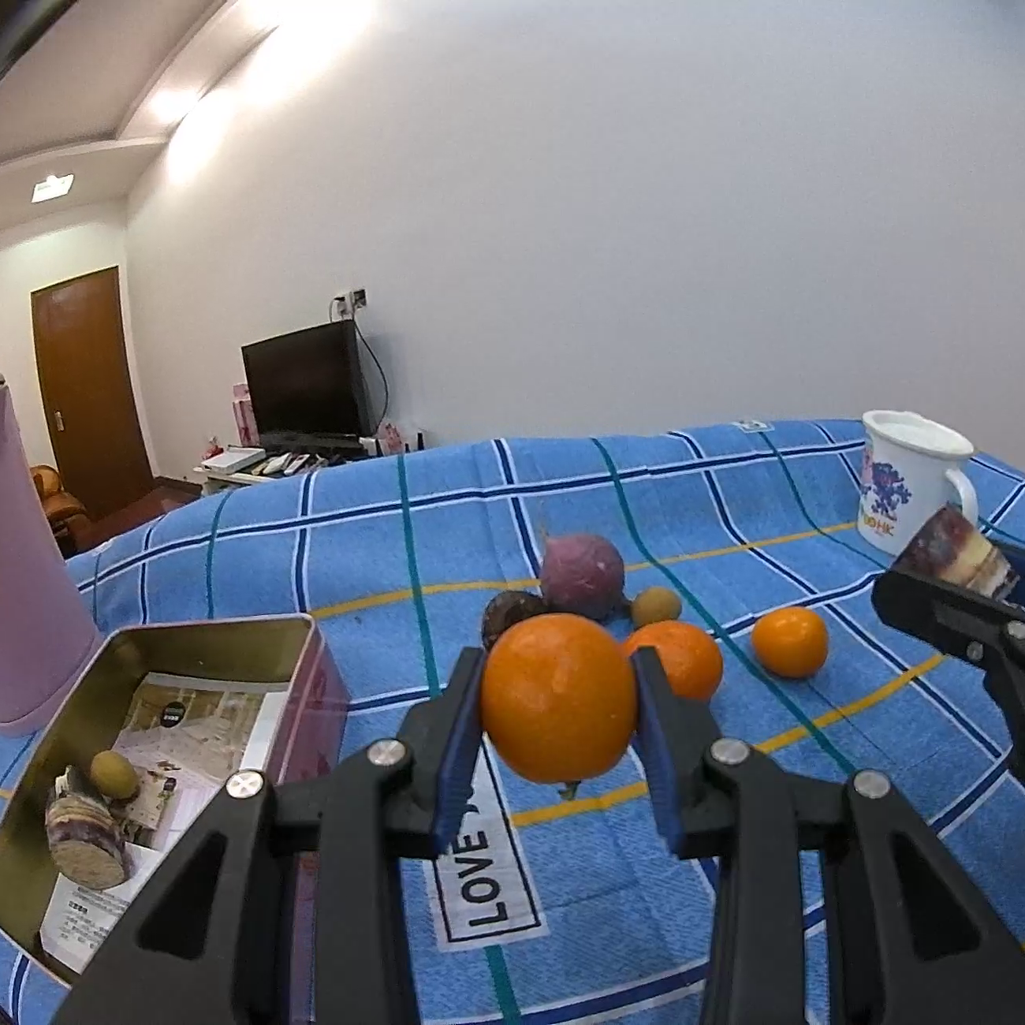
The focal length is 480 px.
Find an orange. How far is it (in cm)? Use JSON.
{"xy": [557, 688], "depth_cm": 9.4}
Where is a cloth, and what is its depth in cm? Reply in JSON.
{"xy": [399, 549], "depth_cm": 30.6}
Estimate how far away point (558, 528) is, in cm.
33.5
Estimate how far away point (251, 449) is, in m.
1.900
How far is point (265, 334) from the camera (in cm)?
182.1
